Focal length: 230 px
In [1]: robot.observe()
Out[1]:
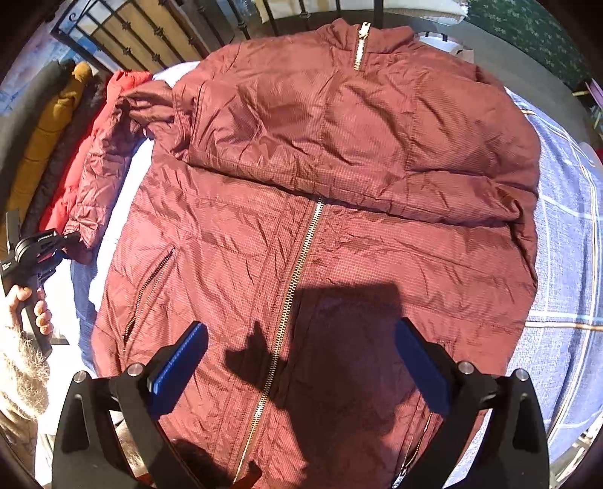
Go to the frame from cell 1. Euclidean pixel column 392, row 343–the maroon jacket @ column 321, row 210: 5.2 inches.
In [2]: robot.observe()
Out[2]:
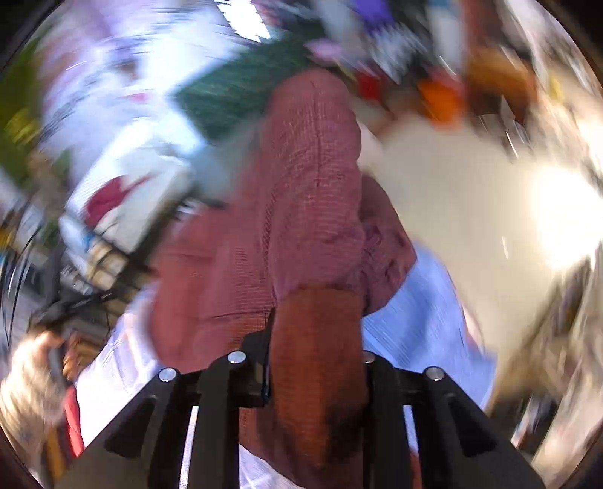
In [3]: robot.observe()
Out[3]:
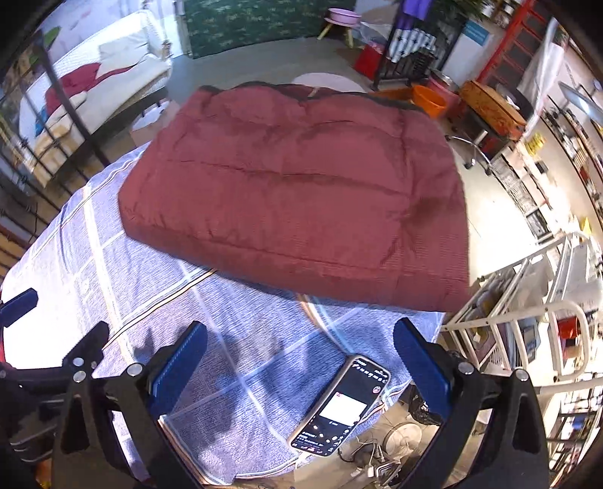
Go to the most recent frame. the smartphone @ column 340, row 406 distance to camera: 10.8 inches.
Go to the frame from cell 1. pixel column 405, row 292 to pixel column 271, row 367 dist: 5.0 inches.
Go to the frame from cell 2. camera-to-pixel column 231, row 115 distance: 67.8 inches.
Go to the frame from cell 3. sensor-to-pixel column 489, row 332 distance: 28.6 inches.
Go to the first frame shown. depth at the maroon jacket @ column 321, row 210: 8.3 inches.
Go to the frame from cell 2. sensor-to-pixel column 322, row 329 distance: 3.1 inches.
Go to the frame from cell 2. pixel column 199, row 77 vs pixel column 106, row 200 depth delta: 9.0 inches.
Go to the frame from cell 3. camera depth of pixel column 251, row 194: 9.5 inches.
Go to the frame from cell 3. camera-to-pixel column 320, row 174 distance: 9.4 inches.
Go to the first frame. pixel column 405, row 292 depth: 6.8 inches.
